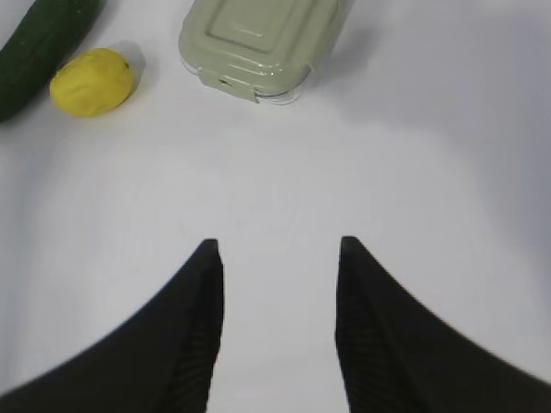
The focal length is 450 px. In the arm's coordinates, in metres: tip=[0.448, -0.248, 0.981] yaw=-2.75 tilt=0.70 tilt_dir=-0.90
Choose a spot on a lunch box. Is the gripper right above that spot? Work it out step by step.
Lunch box: pixel (261, 28)
Going straight down, the gripper lands at: (337, 279)
Error right in the picture: about -0.042 m
Error up in the picture: about 0.172 m
Picture right, in the arm's axes = (cos(yaw), sin(yaw)) = (cos(-2.75), sin(-2.75)) = (-0.924, -0.382)
Picture up, in the arm's axes = (-sin(yaw), cos(yaw)) = (0.382, -0.924)
Move = error right * picture right + error up * picture up = -0.042 * (-0.924, -0.382) + 0.172 * (0.382, -0.924) = (0.105, -0.143) m
Goal = tip + move = (0.448, -0.248) + (0.105, -0.143) = (0.553, -0.391) m
Length of the move = sqrt(0.105^2 + (-0.143)^2) = 0.177 m
Lined up (within 0.02 m)? 0.177 >= 0.02, so no
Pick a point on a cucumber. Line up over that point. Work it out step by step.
Cucumber: pixel (59, 18)
Going straight down, the gripper lands at: (337, 279)
Error right in the picture: about -0.228 m
Error up in the picture: about 0.221 m
Picture right, in the arm's axes = (cos(yaw), sin(yaw)) = (cos(-2.75), sin(-2.75)) = (-0.924, -0.382)
Picture up, in the arm's axes = (-sin(yaw), cos(yaw)) = (0.382, -0.924)
Move = error right * picture right + error up * picture up = -0.228 * (-0.924, -0.382) + 0.221 * (0.382, -0.924) = (0.295, -0.117) m
Goal = tip + move = (0.448, -0.248) + (0.295, -0.117) = (0.743, -0.365) m
Length of the move = sqrt(0.295^2 + (-0.117)^2) = 0.317 m
Lined up before moving (within 0.02 m)? 0.317 >= 0.02, so no
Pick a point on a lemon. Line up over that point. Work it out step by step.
Lemon: pixel (94, 83)
Going straight down, the gripper lands at: (337, 279)
Error right in the picture: about -0.183 m
Error up in the picture: about 0.152 m
Picture right, in the arm's axes = (cos(yaw), sin(yaw)) = (cos(-2.75), sin(-2.75)) = (-0.924, -0.382)
Picture up, in the arm's axes = (-sin(yaw), cos(yaw)) = (0.382, -0.924)
Move = error right * picture right + error up * picture up = -0.183 * (-0.924, -0.382) + 0.152 * (0.382, -0.924) = (0.227, -0.071) m
Goal = tip + move = (0.448, -0.248) + (0.227, -0.071) = (0.675, -0.319) m
Length of the move = sqrt(0.227^2 + (-0.071)^2) = 0.238 m
Lined up before moving (within 0.02 m)? 0.238 >= 0.02, so no
